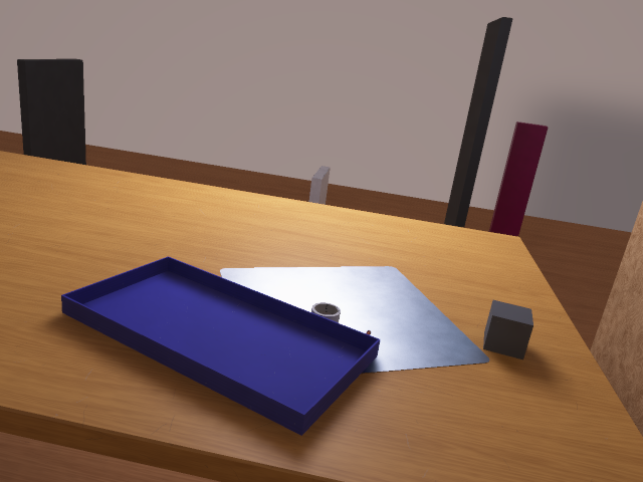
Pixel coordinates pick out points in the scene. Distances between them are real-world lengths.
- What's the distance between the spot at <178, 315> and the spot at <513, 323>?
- 40.5 centimeters
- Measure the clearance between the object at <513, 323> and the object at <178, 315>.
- 14.6 centimeters
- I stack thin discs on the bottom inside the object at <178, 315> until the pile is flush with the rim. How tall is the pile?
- 2.1 centimeters
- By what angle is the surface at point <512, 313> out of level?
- 0 deg
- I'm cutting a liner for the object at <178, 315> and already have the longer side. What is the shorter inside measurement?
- 16.2 centimeters
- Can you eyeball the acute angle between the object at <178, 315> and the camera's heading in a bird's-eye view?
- 63 deg
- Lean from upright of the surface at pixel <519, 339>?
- 0 deg
